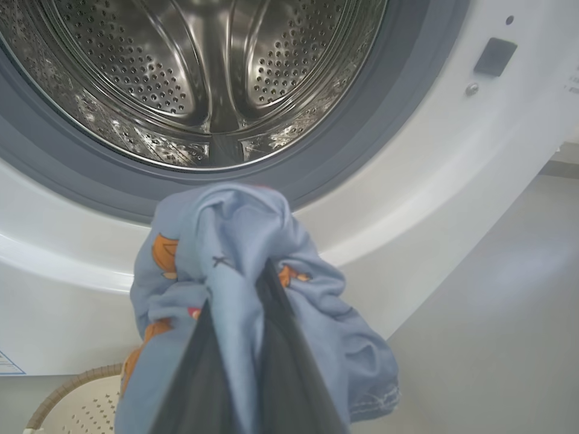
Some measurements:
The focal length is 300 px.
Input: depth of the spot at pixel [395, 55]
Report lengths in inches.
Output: 7.8 in, roughly.
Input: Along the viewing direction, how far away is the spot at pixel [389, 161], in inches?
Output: I'd estimate 9.7 in.
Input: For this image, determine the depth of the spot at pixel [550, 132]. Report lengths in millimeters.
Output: Estimated at 231 mm.
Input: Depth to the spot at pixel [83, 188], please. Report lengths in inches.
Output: I'd say 7.9 in.
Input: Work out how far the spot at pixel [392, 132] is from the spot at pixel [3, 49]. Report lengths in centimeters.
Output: Around 29.6 cm.
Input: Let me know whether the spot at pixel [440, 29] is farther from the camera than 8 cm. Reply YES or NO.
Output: YES.
